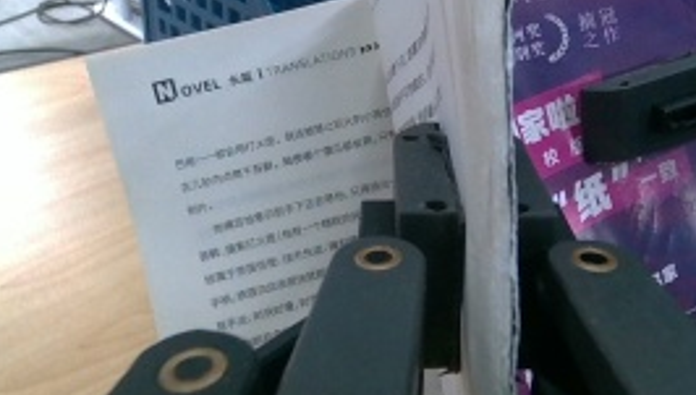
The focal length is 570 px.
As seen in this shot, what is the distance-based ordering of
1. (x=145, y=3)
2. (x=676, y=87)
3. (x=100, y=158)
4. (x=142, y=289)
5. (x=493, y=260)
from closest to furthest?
(x=493, y=260) < (x=676, y=87) < (x=142, y=289) < (x=100, y=158) < (x=145, y=3)

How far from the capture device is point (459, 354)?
8.6 centimetres

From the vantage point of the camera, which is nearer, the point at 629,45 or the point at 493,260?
the point at 493,260

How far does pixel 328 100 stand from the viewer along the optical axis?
0.16 meters

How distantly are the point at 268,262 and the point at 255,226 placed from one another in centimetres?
1.1

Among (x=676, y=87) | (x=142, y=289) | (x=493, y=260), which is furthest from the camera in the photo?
(x=142, y=289)

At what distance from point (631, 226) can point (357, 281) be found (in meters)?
0.13

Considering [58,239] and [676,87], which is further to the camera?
[58,239]

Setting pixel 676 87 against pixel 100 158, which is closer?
pixel 676 87

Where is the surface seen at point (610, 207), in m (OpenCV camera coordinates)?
(0.079, 0.003, 0.163)

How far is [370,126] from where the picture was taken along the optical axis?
0.16 m

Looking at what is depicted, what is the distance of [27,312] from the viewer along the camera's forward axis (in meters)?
0.27

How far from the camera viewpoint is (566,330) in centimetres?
6.6

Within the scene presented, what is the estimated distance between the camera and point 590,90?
154mm

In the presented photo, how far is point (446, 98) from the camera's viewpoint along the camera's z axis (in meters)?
0.10

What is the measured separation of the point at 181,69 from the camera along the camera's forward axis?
0.15 m

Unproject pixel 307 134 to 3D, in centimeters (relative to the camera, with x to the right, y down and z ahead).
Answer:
(-1.1, -1.7, 15.9)

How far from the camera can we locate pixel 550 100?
160mm

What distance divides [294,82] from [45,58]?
175.5 cm

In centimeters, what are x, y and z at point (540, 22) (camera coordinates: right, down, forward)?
(5.5, -5.0, 15.6)

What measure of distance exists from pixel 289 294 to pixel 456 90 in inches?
3.88

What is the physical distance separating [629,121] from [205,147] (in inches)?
4.65

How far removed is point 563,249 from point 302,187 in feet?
0.32
